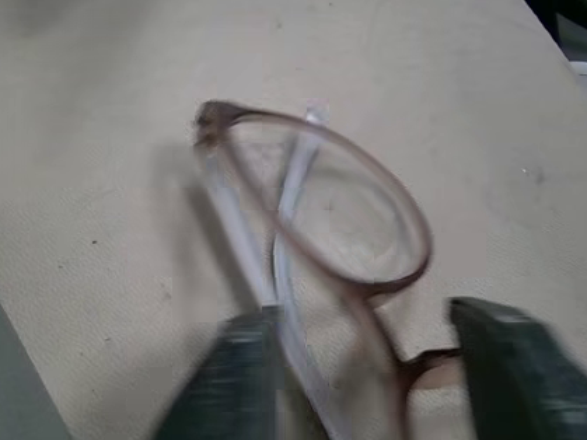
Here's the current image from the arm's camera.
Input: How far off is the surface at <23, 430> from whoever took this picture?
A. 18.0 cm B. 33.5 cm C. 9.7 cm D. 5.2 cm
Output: C. 9.7 cm
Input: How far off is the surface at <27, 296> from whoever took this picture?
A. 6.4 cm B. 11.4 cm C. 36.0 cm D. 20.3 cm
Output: B. 11.4 cm
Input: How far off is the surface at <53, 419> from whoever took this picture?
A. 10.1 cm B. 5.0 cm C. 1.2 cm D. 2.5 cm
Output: A. 10.1 cm
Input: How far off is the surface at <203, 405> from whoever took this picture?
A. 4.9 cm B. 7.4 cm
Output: B. 7.4 cm
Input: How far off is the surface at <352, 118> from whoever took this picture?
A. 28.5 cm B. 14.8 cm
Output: B. 14.8 cm
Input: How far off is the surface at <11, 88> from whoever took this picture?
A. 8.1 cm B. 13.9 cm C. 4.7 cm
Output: B. 13.9 cm
